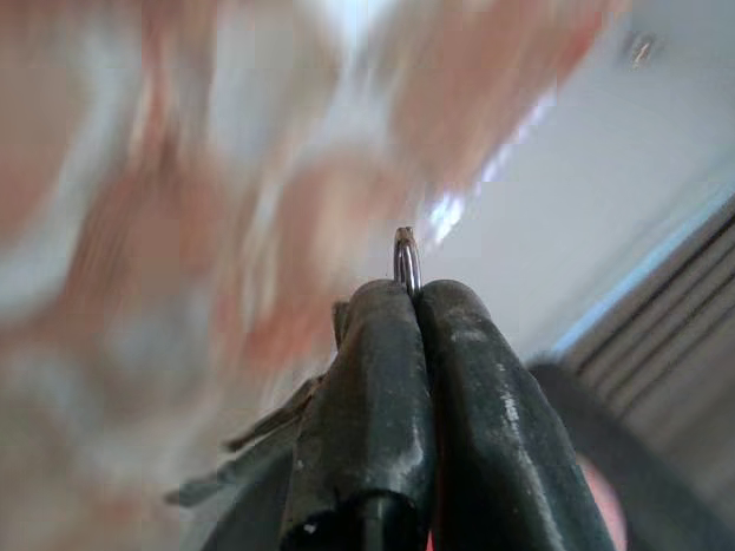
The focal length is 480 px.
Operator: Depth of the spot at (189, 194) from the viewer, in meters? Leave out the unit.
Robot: 0.135
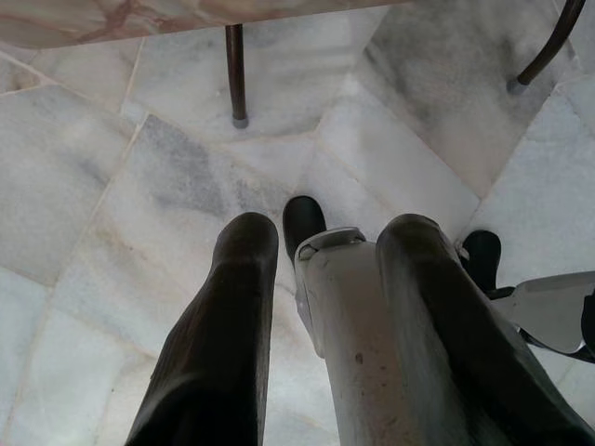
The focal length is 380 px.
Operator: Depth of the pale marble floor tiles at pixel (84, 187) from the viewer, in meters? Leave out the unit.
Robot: 0.627
